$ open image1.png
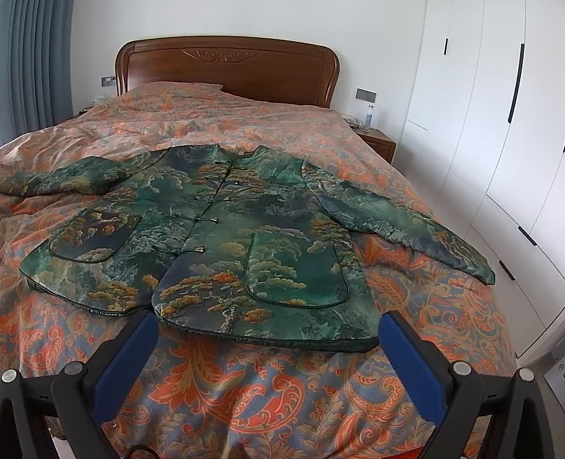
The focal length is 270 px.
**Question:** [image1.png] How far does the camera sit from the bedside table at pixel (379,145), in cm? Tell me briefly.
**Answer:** Approximately 195.2 centimeters.

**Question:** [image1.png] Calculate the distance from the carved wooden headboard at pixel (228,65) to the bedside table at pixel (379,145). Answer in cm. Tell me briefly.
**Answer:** 132.0 centimeters

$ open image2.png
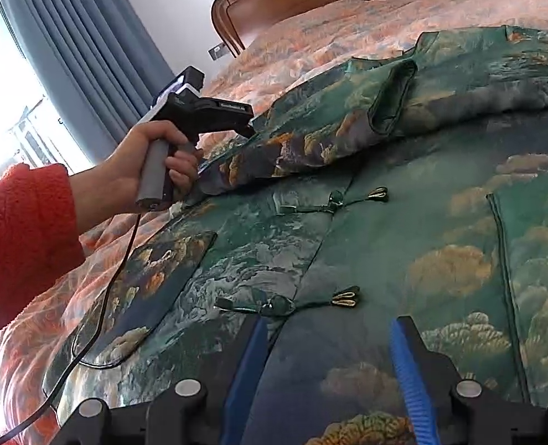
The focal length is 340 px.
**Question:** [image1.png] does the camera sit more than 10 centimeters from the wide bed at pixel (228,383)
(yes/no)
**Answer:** yes

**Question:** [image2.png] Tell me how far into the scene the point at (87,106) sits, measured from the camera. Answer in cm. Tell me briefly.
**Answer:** About 188.5 centimeters from the camera.

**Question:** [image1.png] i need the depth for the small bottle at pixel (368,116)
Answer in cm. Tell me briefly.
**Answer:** That's 213.2 centimeters.

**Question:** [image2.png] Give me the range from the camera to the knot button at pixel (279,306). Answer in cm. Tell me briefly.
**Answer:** The camera is 17.1 centimeters from the knot button at pixel (279,306).

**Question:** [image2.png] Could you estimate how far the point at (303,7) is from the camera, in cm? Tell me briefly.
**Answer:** Estimated at 164.2 centimeters.

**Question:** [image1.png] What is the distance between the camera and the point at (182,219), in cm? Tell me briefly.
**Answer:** Close to 43.9 centimeters.

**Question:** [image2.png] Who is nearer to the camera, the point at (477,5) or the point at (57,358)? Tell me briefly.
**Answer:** It's the point at (57,358).

